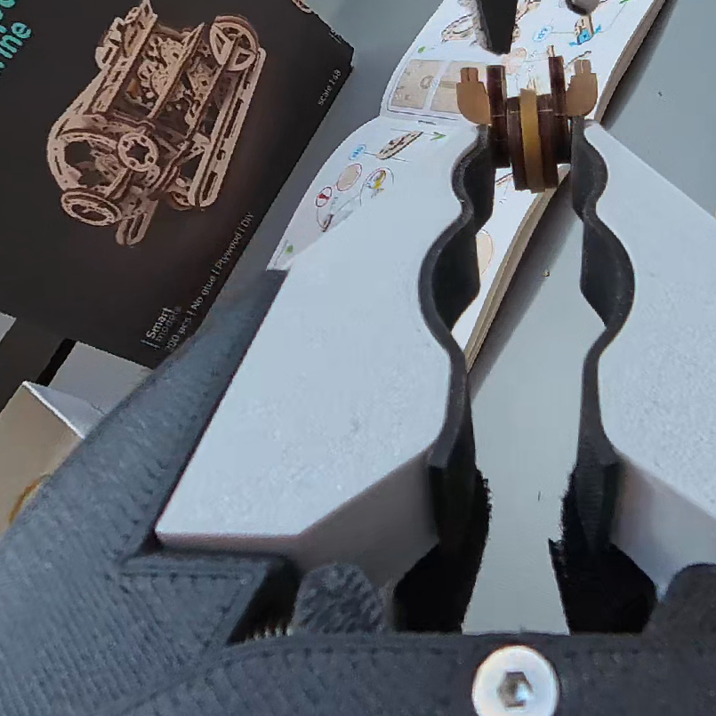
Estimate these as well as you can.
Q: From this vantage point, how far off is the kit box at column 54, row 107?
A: 32.6 centimetres
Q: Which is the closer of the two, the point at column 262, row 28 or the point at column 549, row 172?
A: the point at column 549, row 172
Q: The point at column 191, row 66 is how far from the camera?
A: 34.9 centimetres
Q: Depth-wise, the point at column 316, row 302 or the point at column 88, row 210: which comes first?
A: the point at column 316, row 302
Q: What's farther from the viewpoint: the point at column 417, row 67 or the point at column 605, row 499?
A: the point at column 417, row 67
